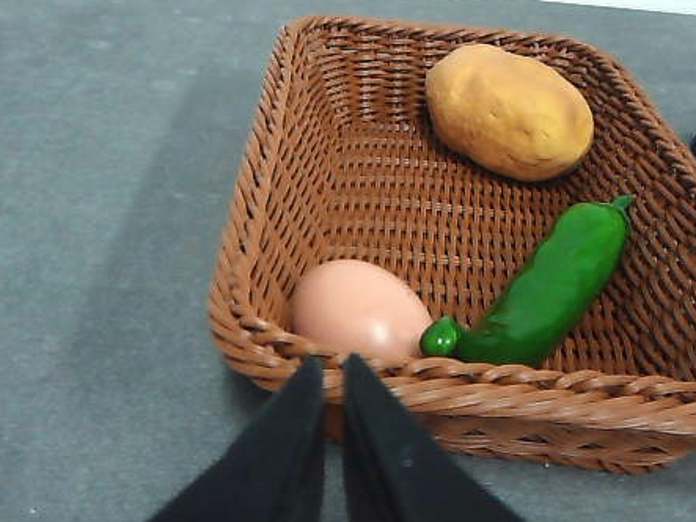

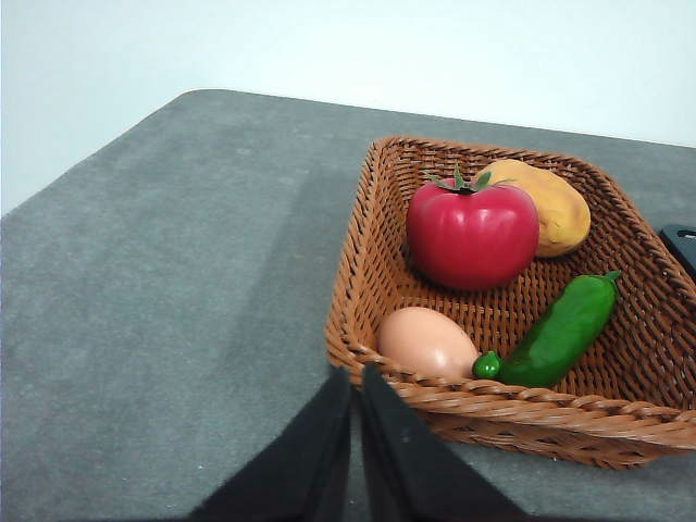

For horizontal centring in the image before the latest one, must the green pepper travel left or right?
Left
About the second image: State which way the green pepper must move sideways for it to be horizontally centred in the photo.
Left
